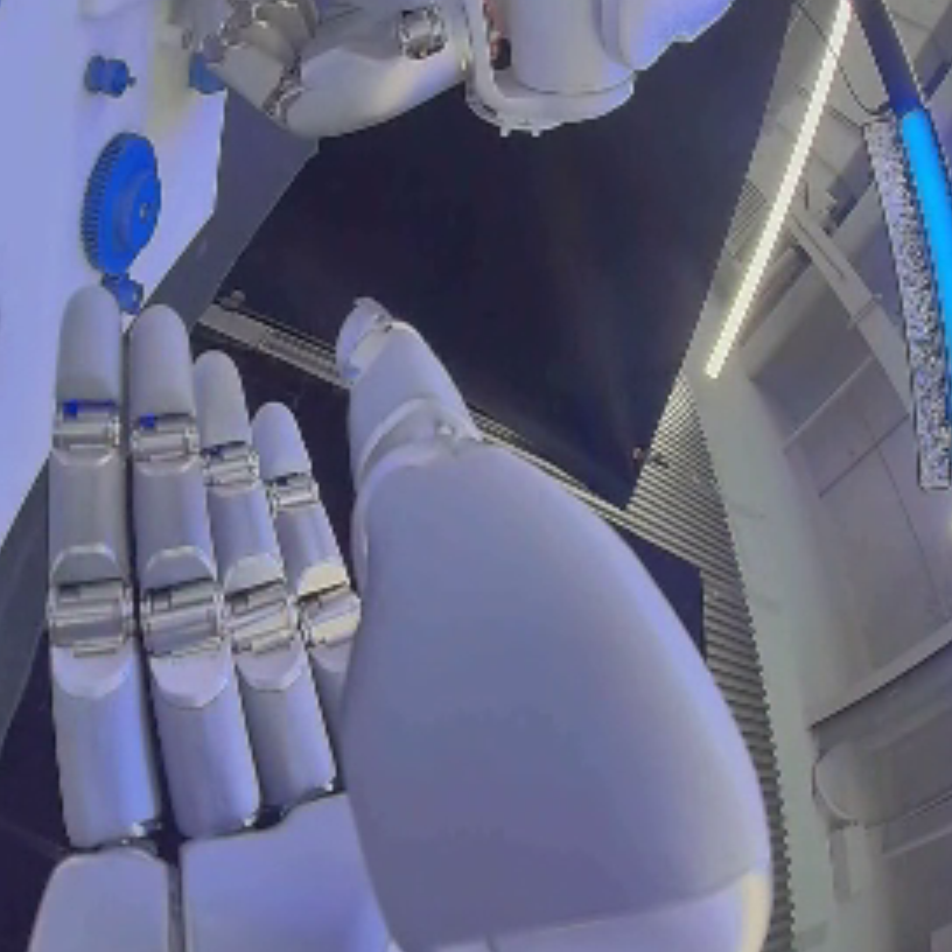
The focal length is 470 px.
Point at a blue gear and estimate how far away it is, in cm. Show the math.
Pixel: (124, 197)
Opposite edges: (120, 134), (120, 274)
Size in the image = 274 - 134 = 140 px
Real size ≈ 6.1 cm
Depth = focal length · real size / size in the image = 470 · 6.1 / 140 = 20.5 cm
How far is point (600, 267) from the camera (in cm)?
113.7
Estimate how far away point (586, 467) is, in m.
1.360
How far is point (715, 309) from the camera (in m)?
2.551
